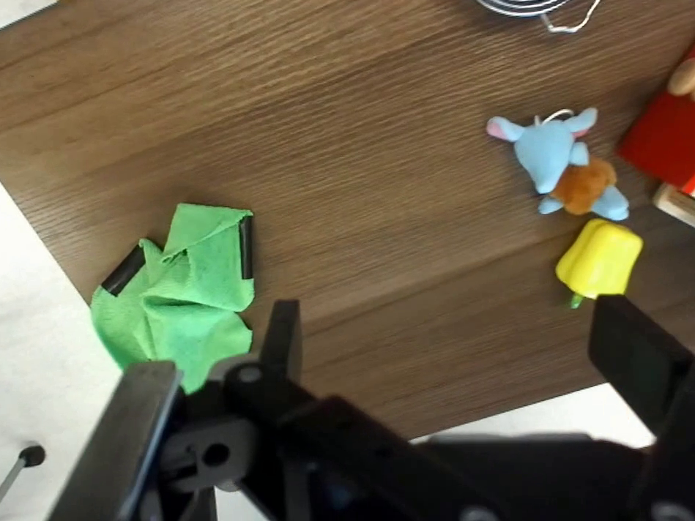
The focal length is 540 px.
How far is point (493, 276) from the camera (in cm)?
43.4
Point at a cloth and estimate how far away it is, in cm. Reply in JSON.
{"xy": [168, 320], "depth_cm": 41.3}
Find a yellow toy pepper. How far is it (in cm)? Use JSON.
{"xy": [597, 262], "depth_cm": 39.2}
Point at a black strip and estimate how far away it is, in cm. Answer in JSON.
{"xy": [115, 282], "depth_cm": 43.1}
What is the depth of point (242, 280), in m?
0.41
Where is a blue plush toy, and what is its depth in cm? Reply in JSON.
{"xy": [548, 150], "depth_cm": 35.5}
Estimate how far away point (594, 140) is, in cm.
38.5
